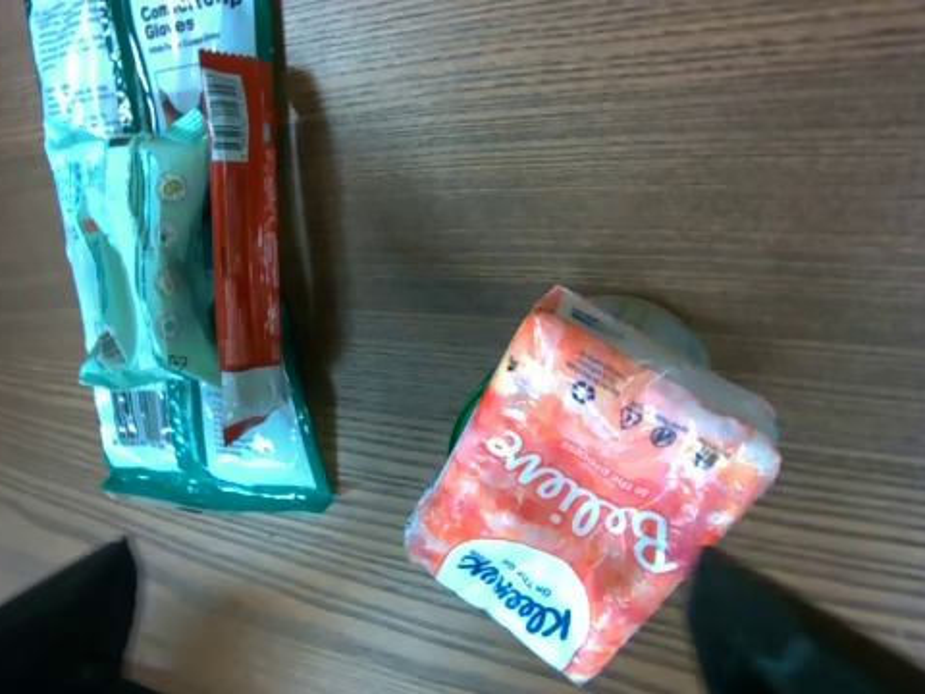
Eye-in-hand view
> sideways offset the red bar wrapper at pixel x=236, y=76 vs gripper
Left by 68 mm.
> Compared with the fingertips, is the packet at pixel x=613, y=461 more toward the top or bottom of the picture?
Top.
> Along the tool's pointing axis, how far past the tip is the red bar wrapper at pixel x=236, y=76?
183 mm.
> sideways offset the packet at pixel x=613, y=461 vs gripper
Right by 39 mm.
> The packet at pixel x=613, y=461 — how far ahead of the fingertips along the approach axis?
30 mm.
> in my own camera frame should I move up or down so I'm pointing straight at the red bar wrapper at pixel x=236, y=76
Up.
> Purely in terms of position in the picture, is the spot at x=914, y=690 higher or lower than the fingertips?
Lower.
